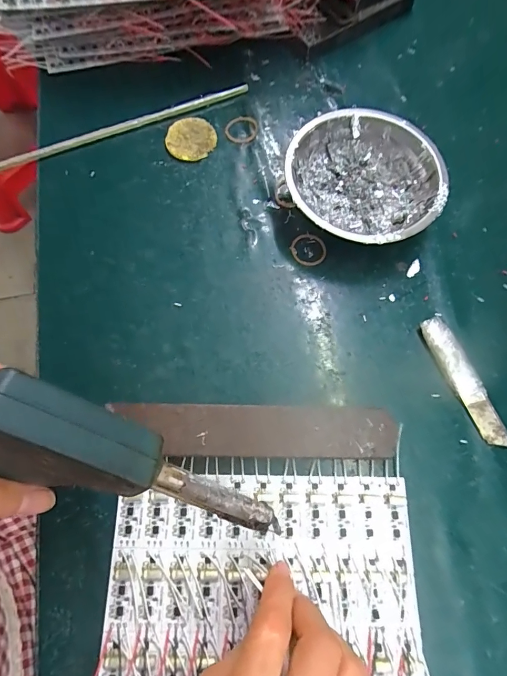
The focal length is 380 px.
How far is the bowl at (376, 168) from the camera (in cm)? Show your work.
Edges: (285, 176), (449, 176)
True size ≈ 13.6 cm
Apparent size = 449 - 285 = 164 px
Distance = focal length * true size / apparent size = 380 * 13.6 / 164 = 31.5 cm
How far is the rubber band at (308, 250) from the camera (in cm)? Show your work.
Edges: (289, 250), (326, 250)
True size ≈ 3.1 cm
Apparent size = 326 - 289 = 37 px
Distance = focal length * true size / apparent size = 380 * 3.1 / 37 = 31.8 cm
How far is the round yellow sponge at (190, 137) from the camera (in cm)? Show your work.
Edges: (164, 139), (217, 139)
True size ≈ 4.8 cm
Apparent size = 217 - 164 = 53 px
Distance = focal length * true size / apparent size = 380 * 4.8 / 53 = 34.4 cm
